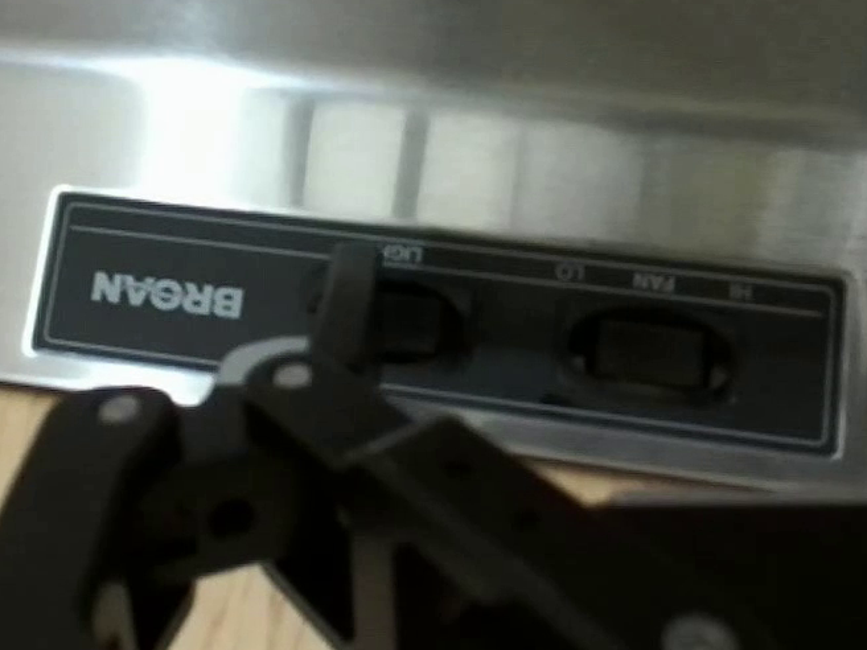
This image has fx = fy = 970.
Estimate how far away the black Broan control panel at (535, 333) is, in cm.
17.4
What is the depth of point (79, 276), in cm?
18.2
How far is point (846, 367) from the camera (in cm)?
16.2
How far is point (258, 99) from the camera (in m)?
0.182
